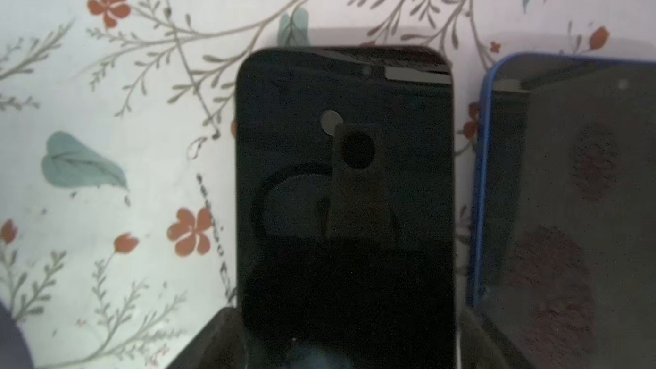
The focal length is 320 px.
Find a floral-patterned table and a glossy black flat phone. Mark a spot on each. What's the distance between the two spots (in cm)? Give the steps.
Floral-patterned table: pixel (48, 67), depth ~ 11.3 cm
Glossy black flat phone: pixel (345, 190), depth ~ 10.1 cm
Difference in the image plane ~ 11.4 cm
Depth difference = 11.3 - 10.1 = 1.2 cm
Straight-line distance = sqrt(difference in the image plane**2 + depth difference**2) = sqrt(11.4**2 + 1.2**2) = 11.5 cm
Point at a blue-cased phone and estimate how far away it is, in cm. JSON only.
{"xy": [597, 190], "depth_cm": 10.3}
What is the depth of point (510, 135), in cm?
10.4
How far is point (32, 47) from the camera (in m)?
0.113
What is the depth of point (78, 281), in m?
0.111
